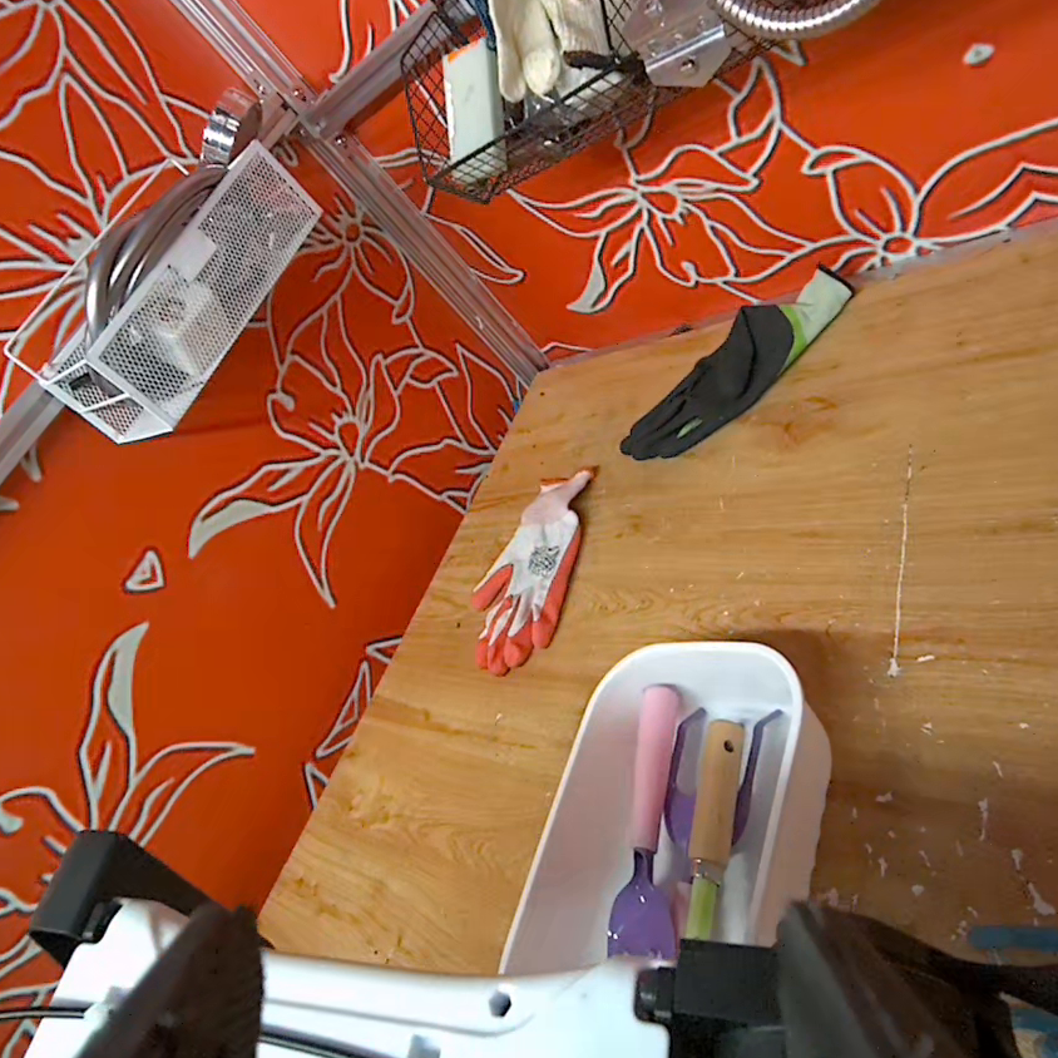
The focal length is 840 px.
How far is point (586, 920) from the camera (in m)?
0.543
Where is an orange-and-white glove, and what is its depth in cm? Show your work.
Position in the image: (523, 594)
Opposite edges: (496, 675), (553, 481)
Apparent span = sqrt((553 - 496)^2 + (675 - 481)^2) = 202 px
Real span ≈ 19.7 cm
Depth = focal length * real span / apparent span = 840 * 19.7 / 202 = 81.9 cm
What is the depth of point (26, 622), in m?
0.735
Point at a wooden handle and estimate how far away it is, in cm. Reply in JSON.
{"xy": [723, 745], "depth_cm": 51.8}
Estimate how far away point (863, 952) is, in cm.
8.3
